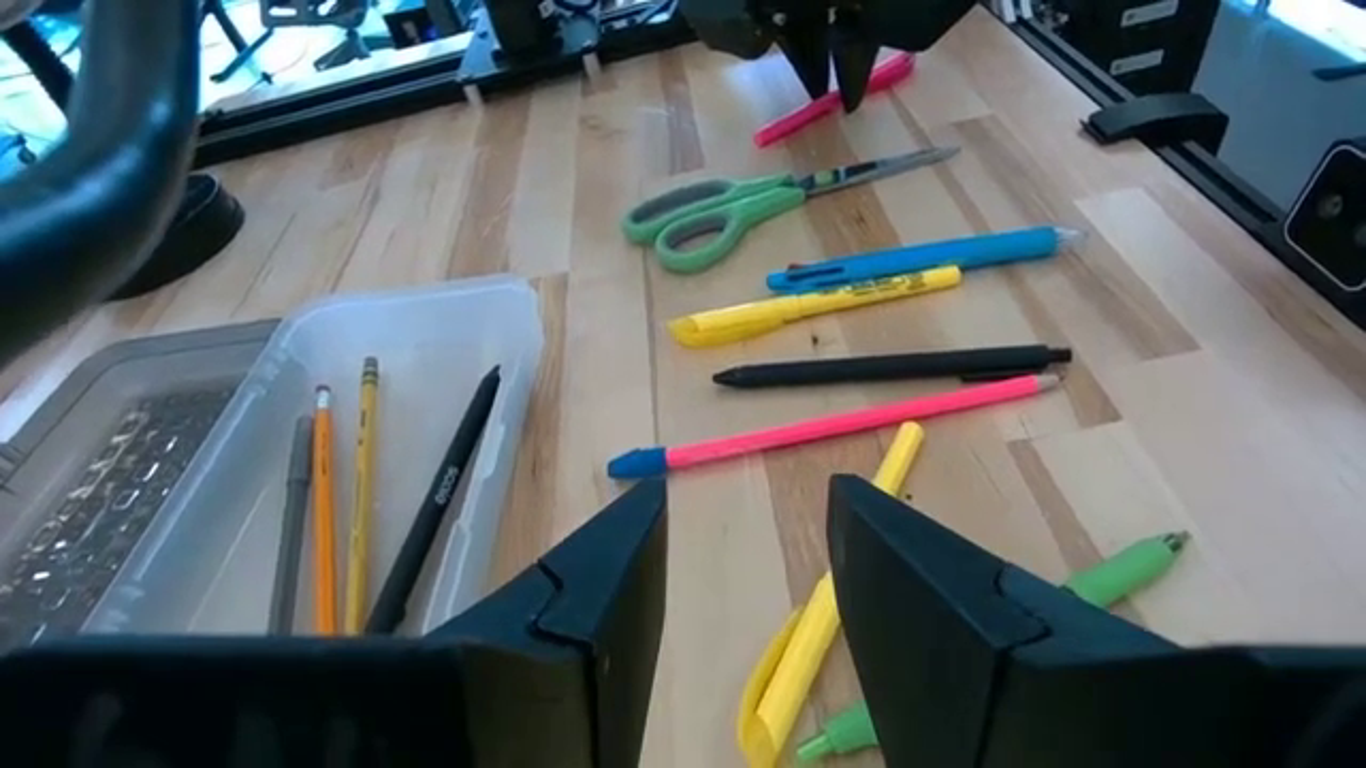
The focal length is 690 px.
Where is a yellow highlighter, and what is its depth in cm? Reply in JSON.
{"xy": [807, 306], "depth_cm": 32.2}
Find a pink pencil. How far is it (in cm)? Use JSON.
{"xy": [839, 427], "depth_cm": 27.3}
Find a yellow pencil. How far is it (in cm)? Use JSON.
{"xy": [366, 489], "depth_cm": 29.7}
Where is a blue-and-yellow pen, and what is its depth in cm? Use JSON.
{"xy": [920, 261], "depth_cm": 32.3}
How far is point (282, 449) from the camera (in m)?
0.320
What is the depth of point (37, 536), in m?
0.323
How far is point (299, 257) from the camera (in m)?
0.475
